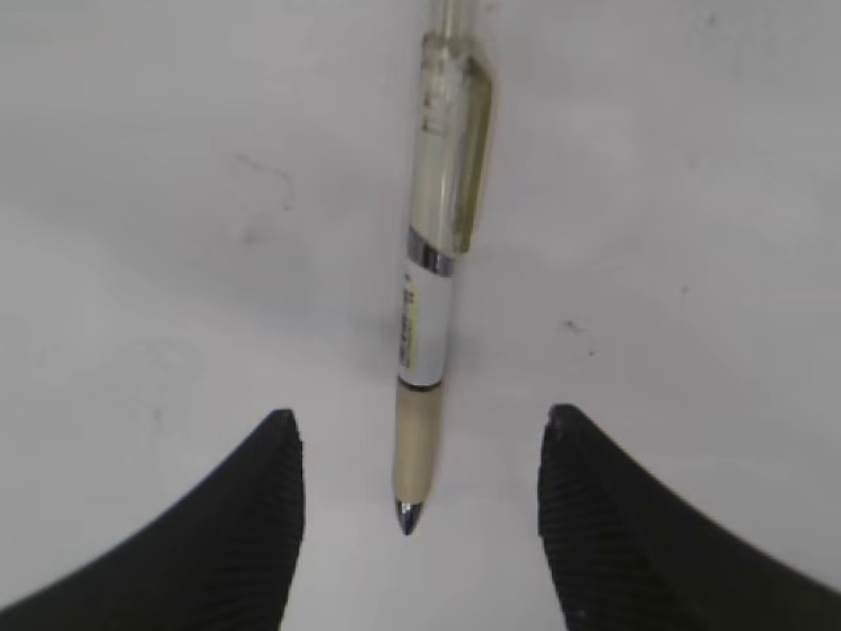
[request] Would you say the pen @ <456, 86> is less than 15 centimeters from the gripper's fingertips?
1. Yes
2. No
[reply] 1
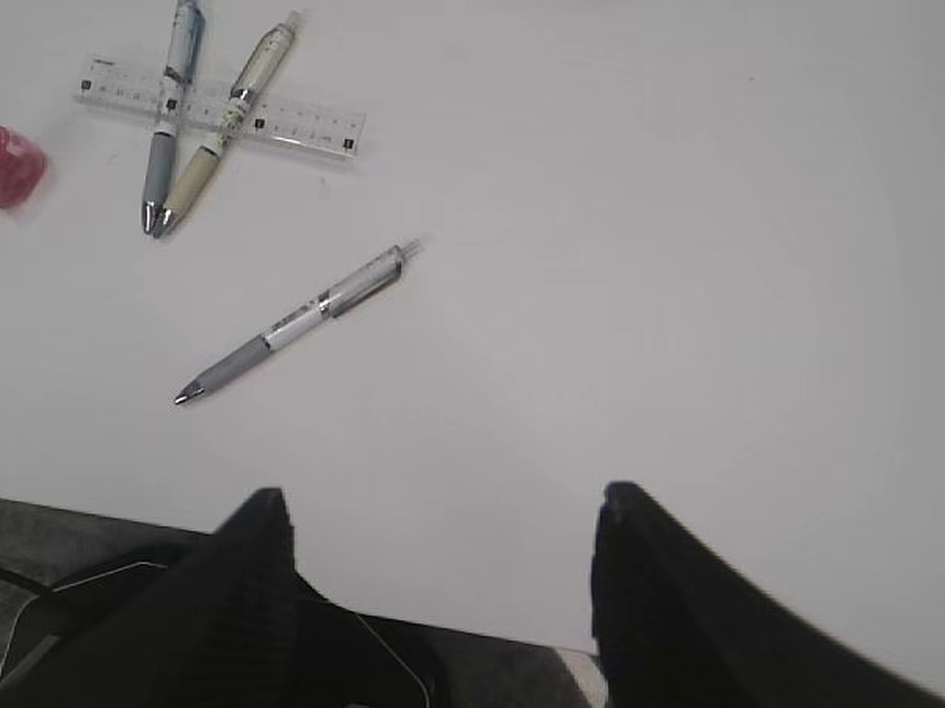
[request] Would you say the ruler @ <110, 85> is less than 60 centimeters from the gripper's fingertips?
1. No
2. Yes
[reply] 2
